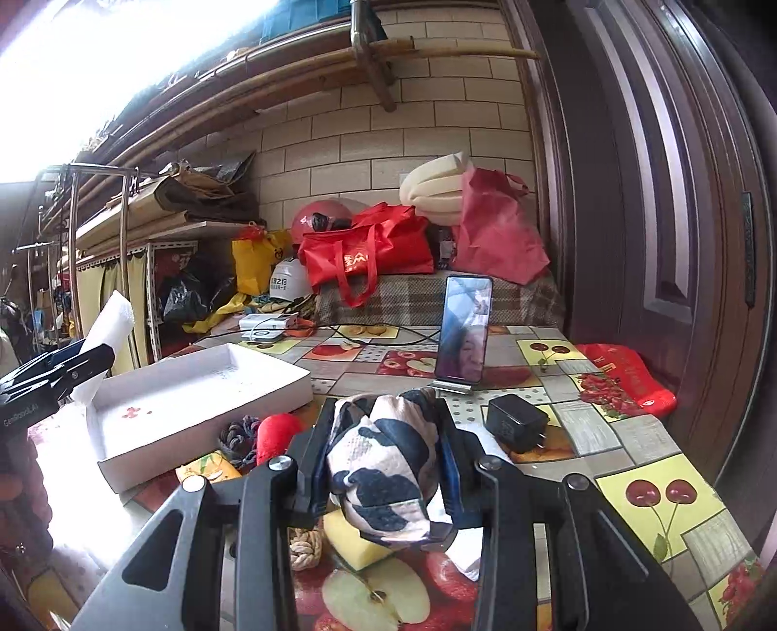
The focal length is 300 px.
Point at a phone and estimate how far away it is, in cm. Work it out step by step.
Pixel: (467, 294)
Edges: (457, 382), (471, 275)
Span in the image = sqrt((471 - 457)**2 + (382 - 275)**2) = 108 px
Actual span ~ 15.9 cm
Depth = focal length * actual span / span in the image = 300 * 15.9 / 108 = 44.2 cm
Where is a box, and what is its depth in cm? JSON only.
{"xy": [152, 419], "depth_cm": 30.2}
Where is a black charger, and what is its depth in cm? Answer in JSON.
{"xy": [519, 423], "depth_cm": 26.5}
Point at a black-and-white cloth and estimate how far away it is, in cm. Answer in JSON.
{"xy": [381, 452], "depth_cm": 7.7}
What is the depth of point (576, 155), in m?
0.610
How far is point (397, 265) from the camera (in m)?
0.845
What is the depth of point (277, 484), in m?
0.066
